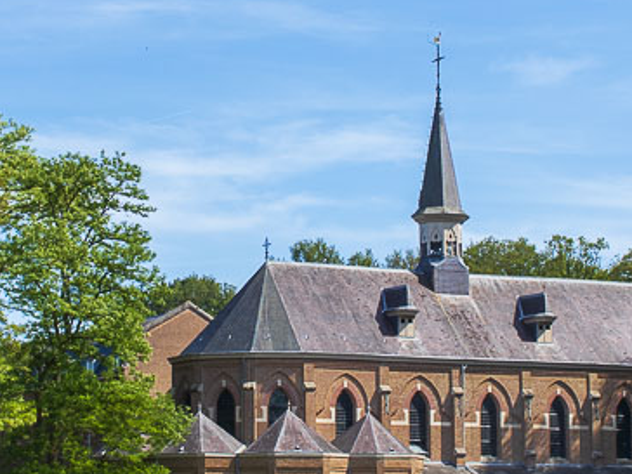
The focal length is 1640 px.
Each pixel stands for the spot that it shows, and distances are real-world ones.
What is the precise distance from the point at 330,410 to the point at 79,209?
1340cm

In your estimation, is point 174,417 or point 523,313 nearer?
point 174,417

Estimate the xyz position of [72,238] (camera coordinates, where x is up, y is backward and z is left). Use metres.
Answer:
(-0.06, -50.83, 7.61)

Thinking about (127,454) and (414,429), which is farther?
(414,429)

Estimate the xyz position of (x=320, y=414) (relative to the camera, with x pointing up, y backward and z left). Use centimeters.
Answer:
(-641, -5958, -15)

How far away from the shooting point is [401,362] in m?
61.5

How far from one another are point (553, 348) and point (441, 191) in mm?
7741

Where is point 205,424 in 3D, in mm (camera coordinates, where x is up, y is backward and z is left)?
(-6343, -55490, 3739)

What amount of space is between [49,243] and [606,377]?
2582 centimetres

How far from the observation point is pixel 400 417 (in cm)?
6136

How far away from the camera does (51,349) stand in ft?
167

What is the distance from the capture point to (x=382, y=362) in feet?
200

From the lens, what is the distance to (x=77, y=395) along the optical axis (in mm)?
50363

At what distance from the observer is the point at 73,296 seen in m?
50.6

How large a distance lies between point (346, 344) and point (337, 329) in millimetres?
717

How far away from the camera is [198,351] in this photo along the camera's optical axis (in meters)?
60.0

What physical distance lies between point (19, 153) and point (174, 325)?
2078 cm

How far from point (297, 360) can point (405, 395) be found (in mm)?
4732

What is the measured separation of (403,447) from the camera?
189 ft

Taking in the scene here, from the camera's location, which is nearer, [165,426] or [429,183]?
[165,426]

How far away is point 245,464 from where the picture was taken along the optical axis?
54673 millimetres
